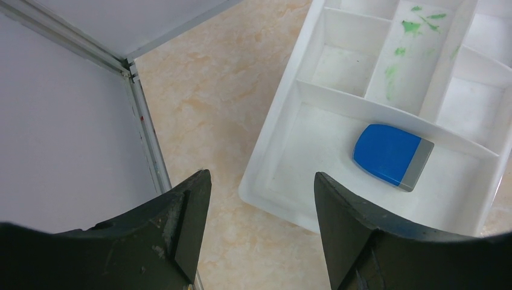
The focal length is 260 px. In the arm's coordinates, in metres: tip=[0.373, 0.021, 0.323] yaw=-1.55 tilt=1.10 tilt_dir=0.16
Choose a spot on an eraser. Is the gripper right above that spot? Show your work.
Eraser: pixel (392, 152)
Spot straight below the gripper: (286, 187)
Gap right in the picture ≈ 0.088 m
Gap up in the picture ≈ 0.026 m
Picture right, in the arm's axes = (cos(yaw), sin(yaw)) = (cos(-1.55), sin(-1.55)) = (0.021, -1.000)
Picture up, in the arm's axes = (-sin(yaw), cos(yaw)) = (1.000, 0.021)
Move = gap right × picture right + gap up × picture up = 0.088 × (0.021, -1.000) + 0.026 × (1.000, 0.021) = (0.028, -0.087) m
New position = tip + move = (0.373, 0.021) + (0.028, -0.087) = (0.401, -0.066) m
Length of the move = √(0.028² + (-0.087)²) = 0.091 m
Lined up (within 0.02 m)? 0.091 ≥ 0.02, so no
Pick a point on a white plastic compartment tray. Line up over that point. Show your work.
White plastic compartment tray: pixel (400, 63)
Spot straight below the gripper: (286, 187)
Gap right in the picture ≈ 0.106 m
Gap up in the picture ≈ 0.110 m
Picture right, in the arm's axes = (cos(yaw), sin(yaw)) = (cos(-1.55), sin(-1.55)) = (0.021, -1.000)
Picture up, in the arm's axes = (-sin(yaw), cos(yaw)) = (1.000, 0.021)
Move = gap right × picture right + gap up × picture up = 0.106 × (0.021, -1.000) + 0.110 × (1.000, 0.021) = (0.112, -0.104) m
New position = tip + move = (0.373, 0.021) + (0.112, -0.104) = (0.485, -0.083) m
Length of the move = √(0.112² + (-0.104)²) = 0.153 m
Already lined up (within 0.02 m)? 0.153 ≥ 0.02, so no
